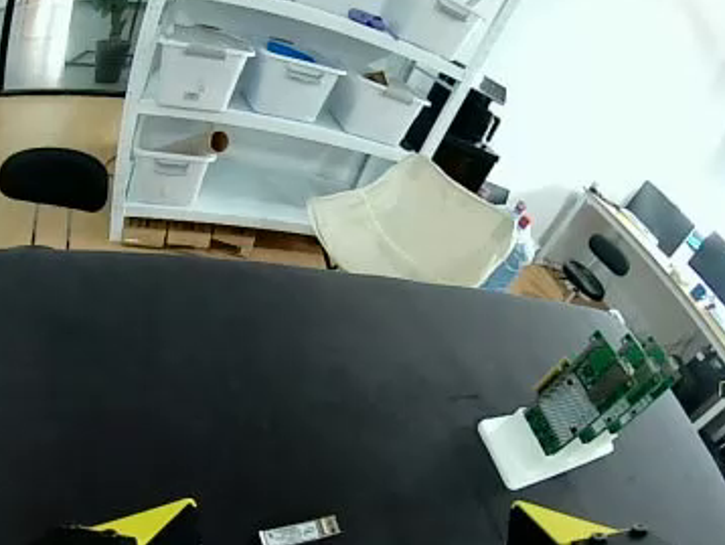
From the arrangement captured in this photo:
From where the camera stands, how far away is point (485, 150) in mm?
1824

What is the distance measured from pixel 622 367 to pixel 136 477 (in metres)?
0.382

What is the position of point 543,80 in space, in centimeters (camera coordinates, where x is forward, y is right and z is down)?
(218.5, 105.1, -118.1)

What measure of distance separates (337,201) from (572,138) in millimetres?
1977

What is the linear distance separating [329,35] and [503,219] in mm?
1100

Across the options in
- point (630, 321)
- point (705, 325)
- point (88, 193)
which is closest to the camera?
point (88, 193)

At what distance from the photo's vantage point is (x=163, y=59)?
42.50 inches

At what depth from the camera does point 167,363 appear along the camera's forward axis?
30.5 cm

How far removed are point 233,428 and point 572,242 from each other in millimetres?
3299

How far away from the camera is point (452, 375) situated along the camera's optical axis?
44.5 cm

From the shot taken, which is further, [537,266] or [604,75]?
[537,266]

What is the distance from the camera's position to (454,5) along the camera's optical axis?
4.226ft

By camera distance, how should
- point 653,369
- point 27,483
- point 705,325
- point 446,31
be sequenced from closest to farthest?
point 27,483
point 653,369
point 446,31
point 705,325

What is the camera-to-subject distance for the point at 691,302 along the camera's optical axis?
6.481ft

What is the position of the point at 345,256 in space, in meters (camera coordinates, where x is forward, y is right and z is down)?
(1.317, -0.053, -0.051)

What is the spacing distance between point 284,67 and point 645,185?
117.42 inches

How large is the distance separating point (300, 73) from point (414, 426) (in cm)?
126.8

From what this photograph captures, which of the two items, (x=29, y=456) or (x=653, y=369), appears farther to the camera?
(x=653, y=369)

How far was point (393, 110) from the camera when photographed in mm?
1514

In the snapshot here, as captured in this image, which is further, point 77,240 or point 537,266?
point 537,266

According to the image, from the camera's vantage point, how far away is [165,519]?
8.0cm

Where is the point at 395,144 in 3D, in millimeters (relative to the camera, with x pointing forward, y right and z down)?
(1637, 131, -509)

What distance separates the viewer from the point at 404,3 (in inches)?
52.80
